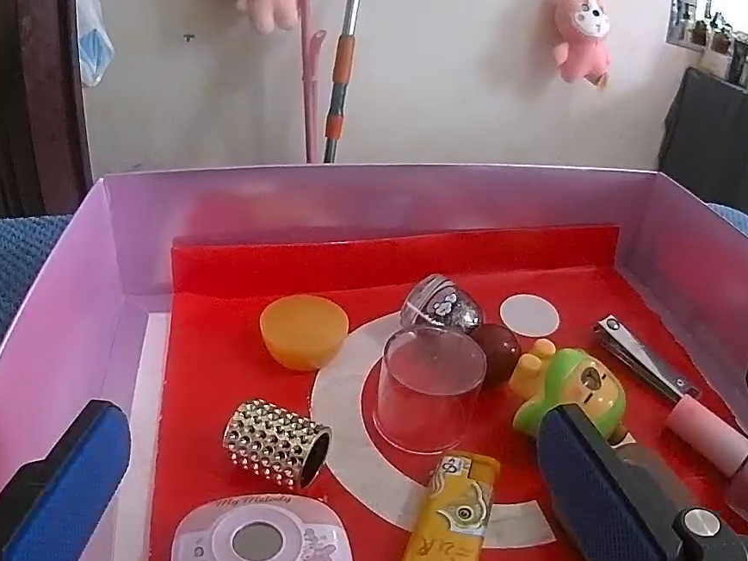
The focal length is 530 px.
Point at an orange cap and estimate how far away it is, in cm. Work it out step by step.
Location: (302, 332)
Endpoints: (259, 333), (348, 333)
Size in the image = 348 - 259 = 89 px
Physical size ≈ 3.7 cm
Distance = focal length · physical size / size in the image = 530 · 3.7 / 89 = 22.0 cm
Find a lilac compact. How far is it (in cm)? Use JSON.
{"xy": [261, 556], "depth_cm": 12.5}
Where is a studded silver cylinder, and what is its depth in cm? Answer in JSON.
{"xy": [274, 448], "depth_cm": 16.4}
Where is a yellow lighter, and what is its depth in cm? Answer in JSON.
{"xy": [434, 560], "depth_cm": 13.8}
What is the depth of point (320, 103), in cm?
108.6
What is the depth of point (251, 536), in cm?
13.0
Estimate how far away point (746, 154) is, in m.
0.981
